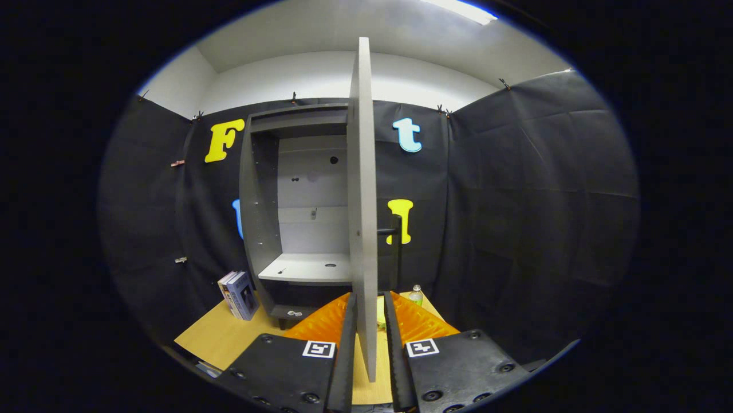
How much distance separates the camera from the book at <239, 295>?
~54.1 cm
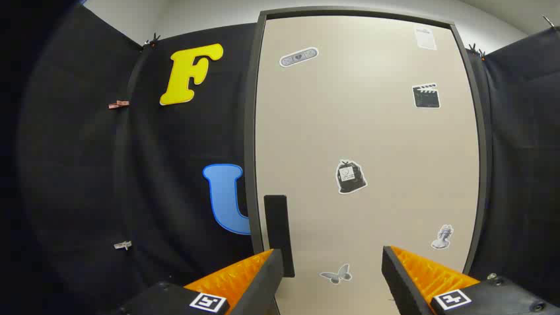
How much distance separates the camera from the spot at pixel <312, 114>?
~28.3 cm
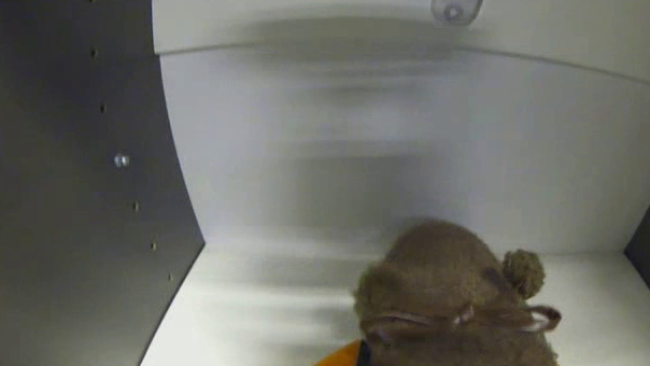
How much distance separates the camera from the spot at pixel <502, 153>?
~17.8 cm
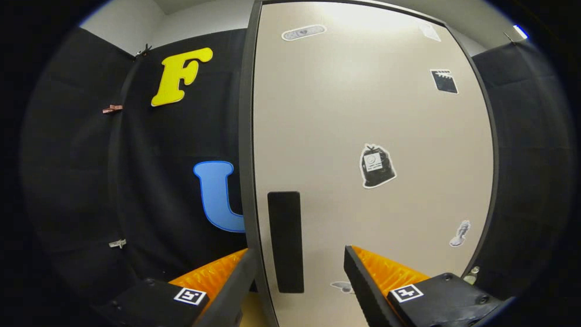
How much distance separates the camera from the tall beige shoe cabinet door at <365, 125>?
~18.7 cm
